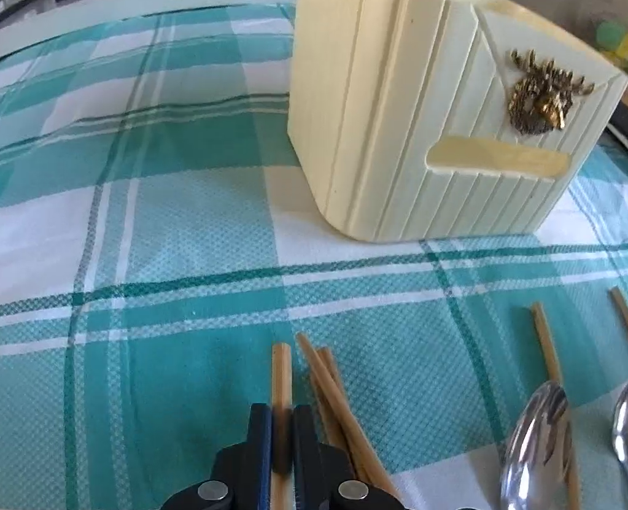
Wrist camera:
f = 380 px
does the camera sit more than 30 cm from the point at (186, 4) Yes
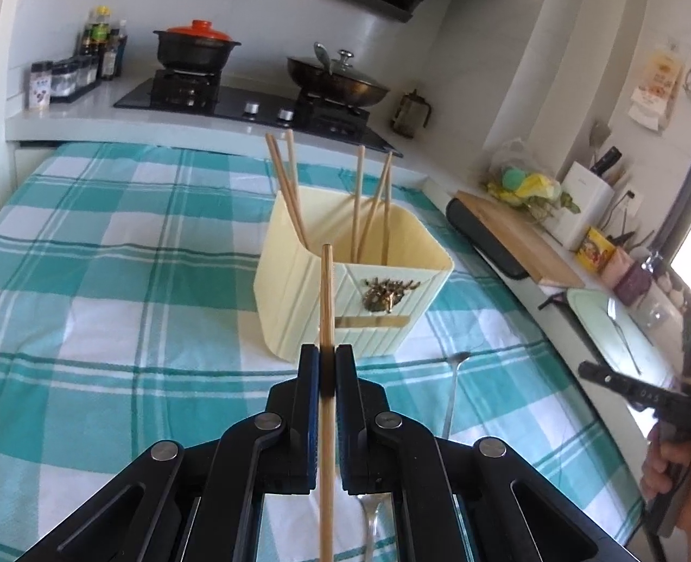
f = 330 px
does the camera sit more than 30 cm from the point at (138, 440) No
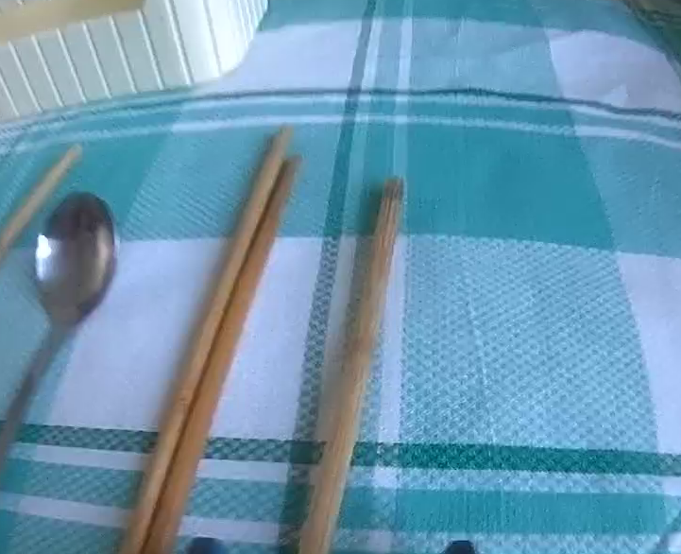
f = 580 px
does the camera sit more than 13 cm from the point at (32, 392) Yes
